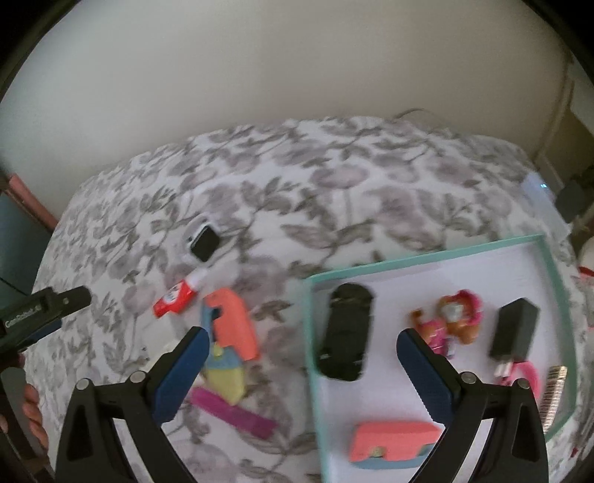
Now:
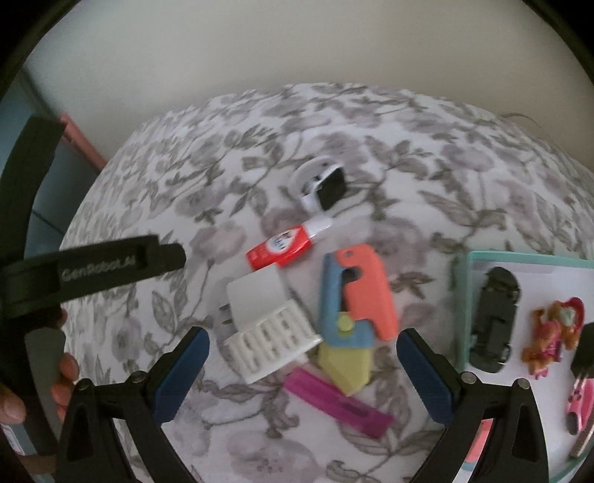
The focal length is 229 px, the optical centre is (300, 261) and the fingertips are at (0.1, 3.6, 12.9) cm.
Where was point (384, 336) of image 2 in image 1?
[244, 357]
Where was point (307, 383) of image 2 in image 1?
[206, 398]
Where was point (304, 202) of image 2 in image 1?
[185, 259]
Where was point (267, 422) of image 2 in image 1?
[190, 431]
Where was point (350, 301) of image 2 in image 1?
[217, 333]
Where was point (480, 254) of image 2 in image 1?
[324, 276]
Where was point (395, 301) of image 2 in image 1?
[257, 328]
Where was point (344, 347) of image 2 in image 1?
[219, 369]
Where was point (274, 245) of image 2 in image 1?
[168, 297]
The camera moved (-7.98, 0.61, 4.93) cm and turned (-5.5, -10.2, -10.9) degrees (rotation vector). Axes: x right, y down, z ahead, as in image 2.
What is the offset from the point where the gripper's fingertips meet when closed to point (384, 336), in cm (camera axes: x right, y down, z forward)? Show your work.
Match in image 1: (244, 357)
Lens distortion: too large to triangulate
Estimated depth ≈ 13.3 cm
Right of the camera ≈ 5.3 cm
Down from the camera ≈ 4.7 cm
From the fingertips = (right, down, depth) - fingertips = (5.3, 4.7, 13.3) - (0.1, 3.6, 12.9) = (5.2, 1.1, 0.4) cm
Between the fingers? no
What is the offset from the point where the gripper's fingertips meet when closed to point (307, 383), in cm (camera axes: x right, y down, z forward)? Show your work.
Match in image 1: (206, 398)
Lens distortion: too large to triangulate
Estimated depth ≈ 14.0 cm
Right of the camera ≈ 0.5 cm
Down from the camera ≈ 8.3 cm
From the fingertips = (right, down, depth) - fingertips = (0.5, 8.3, 14.0) - (0.1, 3.6, 12.9) = (0.4, 4.7, 1.1) cm
Between the fingers? no
